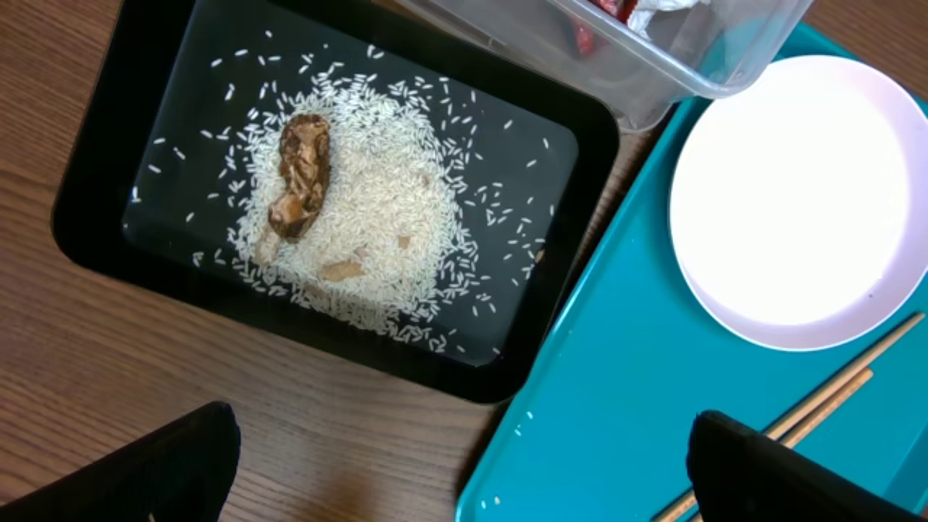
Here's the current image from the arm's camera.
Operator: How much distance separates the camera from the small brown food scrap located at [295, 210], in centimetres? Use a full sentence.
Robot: The small brown food scrap located at [295, 210] appears at a camera distance of 27.1 centimetres.
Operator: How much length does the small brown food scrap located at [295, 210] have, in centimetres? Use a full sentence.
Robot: Measured end to end, the small brown food scrap located at [295, 210] is approximately 7.4 centimetres.
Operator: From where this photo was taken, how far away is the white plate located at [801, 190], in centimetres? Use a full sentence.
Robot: The white plate located at [801, 190] sits 31.1 centimetres from the camera.
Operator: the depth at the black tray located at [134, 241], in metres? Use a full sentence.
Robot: The distance from the camera to the black tray located at [134, 241] is 0.284 metres.
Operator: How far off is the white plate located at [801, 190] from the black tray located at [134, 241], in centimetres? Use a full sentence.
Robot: As the crow flies, the black tray located at [134, 241] to the white plate located at [801, 190] is 42.8 centimetres.
